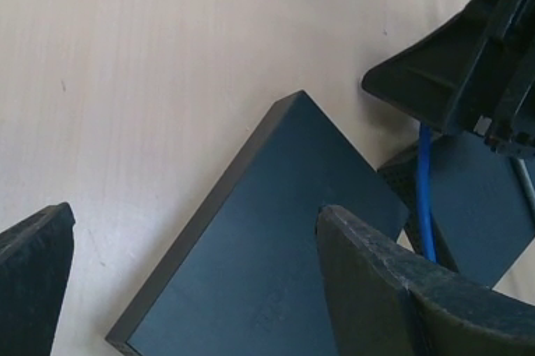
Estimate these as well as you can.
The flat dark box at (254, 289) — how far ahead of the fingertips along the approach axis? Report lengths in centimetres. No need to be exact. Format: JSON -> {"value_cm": 3}
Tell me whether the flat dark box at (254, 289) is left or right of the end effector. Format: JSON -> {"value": "right"}
